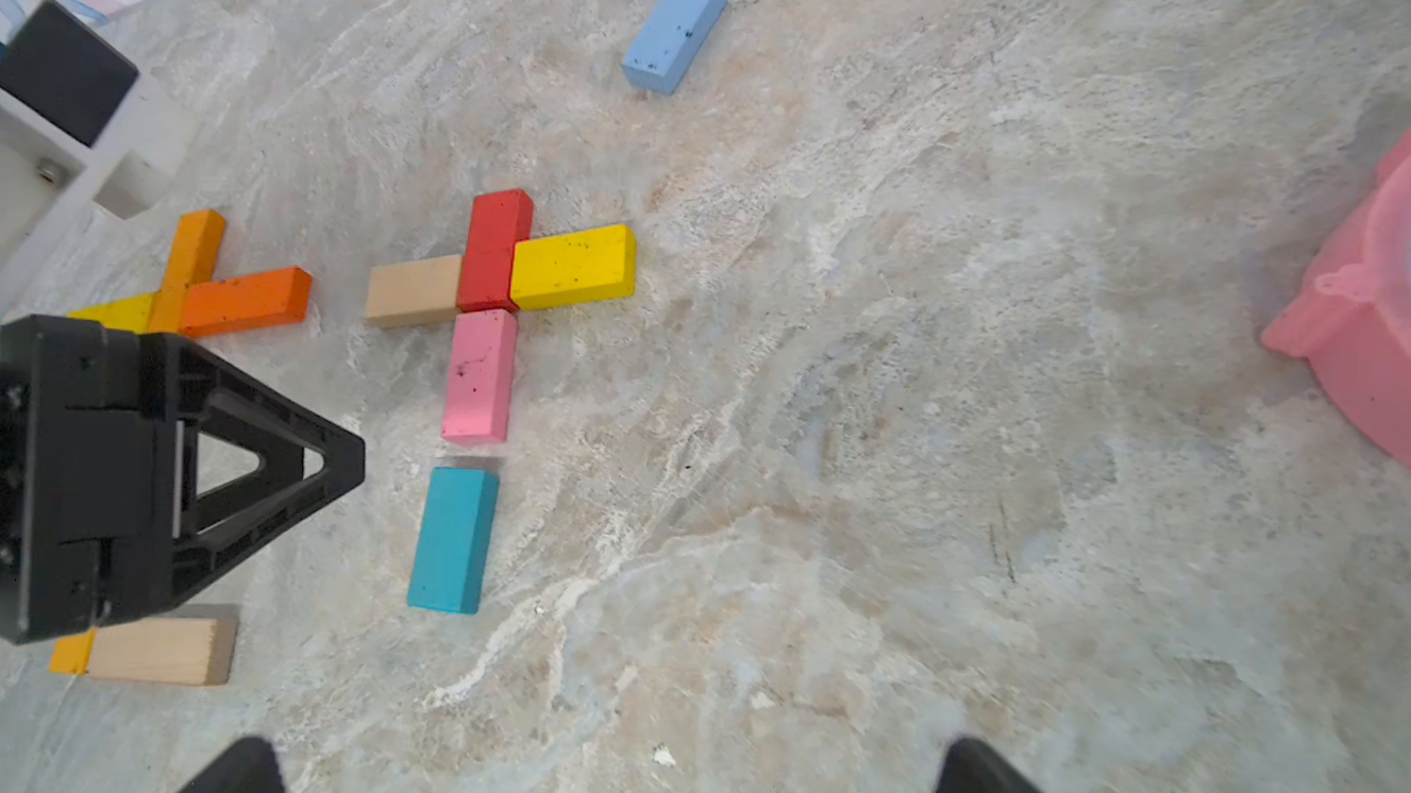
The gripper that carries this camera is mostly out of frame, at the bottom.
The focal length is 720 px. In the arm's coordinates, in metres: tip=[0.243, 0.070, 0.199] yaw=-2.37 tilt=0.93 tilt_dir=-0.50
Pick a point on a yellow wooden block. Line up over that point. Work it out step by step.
Yellow wooden block: pixel (578, 267)
Spot straight below the gripper: (813, 735)
Gap right in the image ≈ -0.090 m
Gap up in the image ≈ 0.189 m
Image right, in the arm's axes = (cos(yaw), sin(yaw)) = (cos(-2.37), sin(-2.37)) = (-0.717, -0.697)
Image up, in the arm's axes = (-sin(yaw), cos(yaw)) = (0.697, -0.717)
Move = gap right × image right + gap up × image up = -0.090 × (-0.717, -0.697) + 0.189 × (0.697, -0.717) = (0.196, -0.073) m
Target = tip + move = (0.243, 0.070) + (0.196, -0.073) = (0.439, -0.003) m
Distance to move = √(0.196² + (-0.073)²) = 0.209 m
Lined up to begin with (within 0.02 m)? 0.209 ≥ 0.02, so no
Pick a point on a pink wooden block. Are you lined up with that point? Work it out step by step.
Pink wooden block: pixel (486, 333)
Spot straight below the gripper: (813, 735)
Gap right in the image ≈ -0.139 m
Gap up in the image ≈ 0.165 m
Image right, in the arm's axes = (cos(yaw), sin(yaw)) = (cos(-2.37), sin(-2.37)) = (-0.717, -0.697)
Image up, in the arm's axes = (-sin(yaw), cos(yaw)) = (0.697, -0.717)
Move = gap right × image right + gap up × image up = -0.139 × (-0.717, -0.697) + 0.165 × (0.697, -0.717) = (0.215, -0.021) m
Target = tip + move = (0.243, 0.070) + (0.215, -0.021) = (0.458, 0.049) m
Distance to move = √(0.215² + (-0.021)²) = 0.216 m
Lined up (within 0.02 m)? 0.216 ≥ 0.02, so no
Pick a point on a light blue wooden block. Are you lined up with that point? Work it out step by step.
Light blue wooden block: pixel (677, 28)
Spot straight below the gripper: (813, 735)
Gap right in the image ≈ -0.036 m
Gap up in the image ≈ 0.310 m
Image right, in the arm's axes = (cos(yaw), sin(yaw)) = (cos(-2.37), sin(-2.37)) = (-0.717, -0.697)
Image up, in the arm's axes = (-sin(yaw), cos(yaw)) = (0.697, -0.717)
Move = gap right × image right + gap up × image up = -0.036 × (-0.717, -0.697) + 0.310 × (0.697, -0.717) = (0.242, -0.197) m
Target = tip + move = (0.243, 0.070) + (0.242, -0.197) = (0.485, -0.127) m
Distance to move = √(0.242² + (-0.197)²) = 0.312 m
Lined up (within 0.02 m)? 0.312 ≥ 0.02, so no
